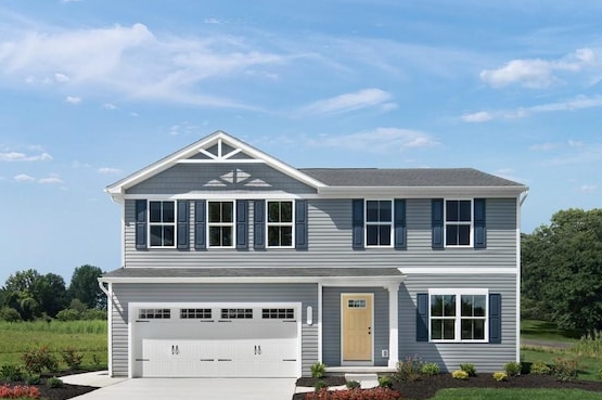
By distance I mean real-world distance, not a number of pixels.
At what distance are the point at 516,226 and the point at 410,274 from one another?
360 centimetres

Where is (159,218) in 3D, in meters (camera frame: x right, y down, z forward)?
(-4.37, 0.57, 22.00)

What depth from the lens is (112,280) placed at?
68.0ft

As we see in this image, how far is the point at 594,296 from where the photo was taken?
42275 mm

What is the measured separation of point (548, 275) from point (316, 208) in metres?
31.5

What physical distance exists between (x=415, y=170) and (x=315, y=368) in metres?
8.17

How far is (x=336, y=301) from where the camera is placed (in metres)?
21.3

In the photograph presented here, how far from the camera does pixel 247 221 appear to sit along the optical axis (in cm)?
2187

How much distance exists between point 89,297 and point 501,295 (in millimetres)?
56026

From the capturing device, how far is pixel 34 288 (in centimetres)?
5728

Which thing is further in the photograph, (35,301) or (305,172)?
(35,301)

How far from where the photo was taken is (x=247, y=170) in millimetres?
21957

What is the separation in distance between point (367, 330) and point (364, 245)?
257cm

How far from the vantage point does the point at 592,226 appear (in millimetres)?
54914

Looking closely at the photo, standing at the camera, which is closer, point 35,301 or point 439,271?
point 439,271

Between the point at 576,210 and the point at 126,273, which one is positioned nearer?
the point at 126,273

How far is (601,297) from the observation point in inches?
1667

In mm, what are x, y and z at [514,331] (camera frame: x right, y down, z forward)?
(6493, 3989, 21380)

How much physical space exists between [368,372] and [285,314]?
2934mm

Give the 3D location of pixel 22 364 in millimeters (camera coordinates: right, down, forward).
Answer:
(-9510, 5626, 24299)

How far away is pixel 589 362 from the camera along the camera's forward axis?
26501 millimetres
